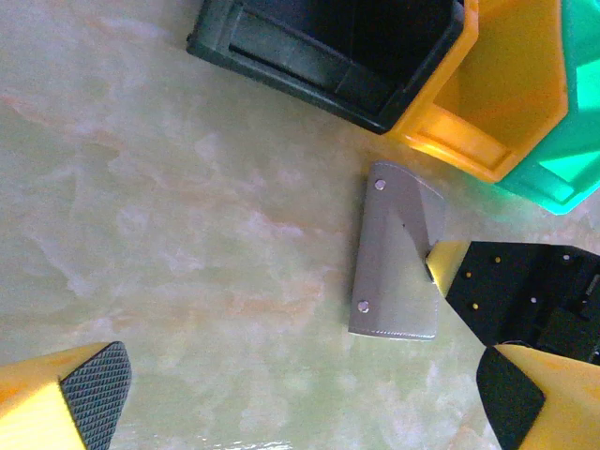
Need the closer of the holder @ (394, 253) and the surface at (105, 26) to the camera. the surface at (105, 26)
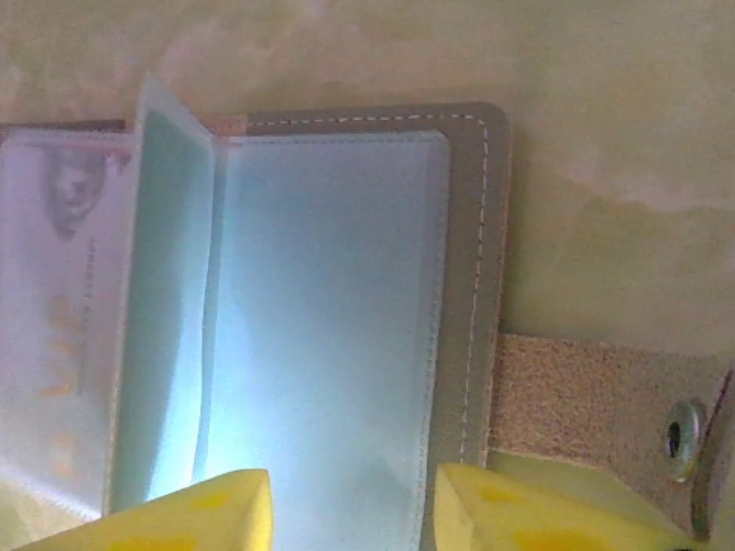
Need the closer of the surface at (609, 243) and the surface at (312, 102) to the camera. the surface at (609, 243)
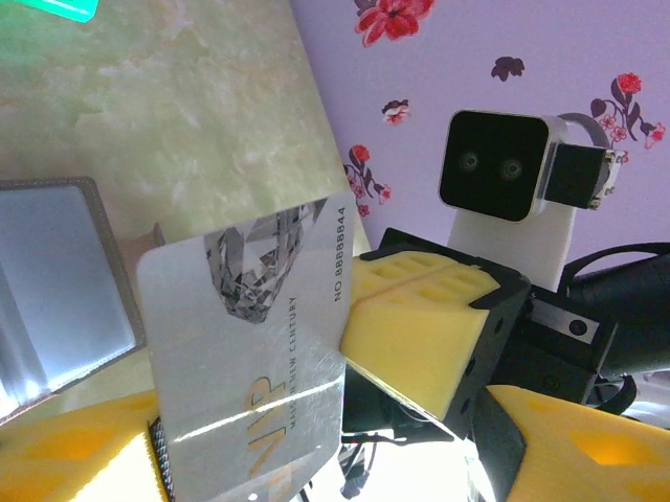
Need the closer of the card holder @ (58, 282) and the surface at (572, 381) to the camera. the surface at (572, 381)
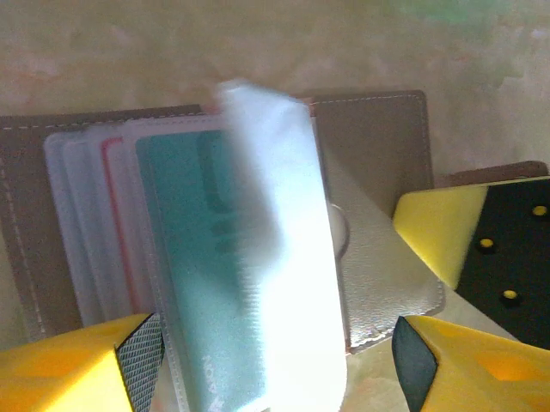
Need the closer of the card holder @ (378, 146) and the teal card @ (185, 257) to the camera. the teal card
